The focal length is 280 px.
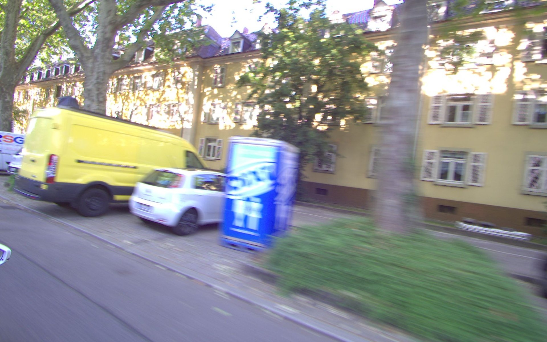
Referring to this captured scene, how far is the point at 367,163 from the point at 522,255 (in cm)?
900

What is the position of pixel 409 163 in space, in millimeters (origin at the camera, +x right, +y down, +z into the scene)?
(2294, -250, 4788)

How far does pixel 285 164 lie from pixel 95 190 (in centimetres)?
490

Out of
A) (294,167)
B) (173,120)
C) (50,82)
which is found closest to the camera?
(294,167)

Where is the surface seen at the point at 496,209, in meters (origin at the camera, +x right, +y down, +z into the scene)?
(10.53, 1.39, 13.36)

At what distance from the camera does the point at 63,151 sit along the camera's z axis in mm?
6427

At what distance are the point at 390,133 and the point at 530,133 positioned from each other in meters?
12.7

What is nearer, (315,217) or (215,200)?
(215,200)

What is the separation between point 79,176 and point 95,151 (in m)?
0.69

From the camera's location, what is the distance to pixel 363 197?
16.6m

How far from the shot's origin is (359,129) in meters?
17.0

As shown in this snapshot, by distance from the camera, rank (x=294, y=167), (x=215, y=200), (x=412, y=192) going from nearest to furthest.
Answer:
(x=412, y=192)
(x=294, y=167)
(x=215, y=200)

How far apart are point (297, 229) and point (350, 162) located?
992 centimetres

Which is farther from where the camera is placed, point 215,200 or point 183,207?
point 215,200

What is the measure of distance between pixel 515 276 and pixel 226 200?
20.8 ft

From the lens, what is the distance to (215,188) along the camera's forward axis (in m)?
7.14

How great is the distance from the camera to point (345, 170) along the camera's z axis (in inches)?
682

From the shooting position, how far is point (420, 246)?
4216mm

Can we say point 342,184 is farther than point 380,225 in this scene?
Yes

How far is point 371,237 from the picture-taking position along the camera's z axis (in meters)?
4.55

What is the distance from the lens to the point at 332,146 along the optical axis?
17466 millimetres

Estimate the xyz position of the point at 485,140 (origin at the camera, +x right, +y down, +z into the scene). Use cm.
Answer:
(1034, -181, 1377)

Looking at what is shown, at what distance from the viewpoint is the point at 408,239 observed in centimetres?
461
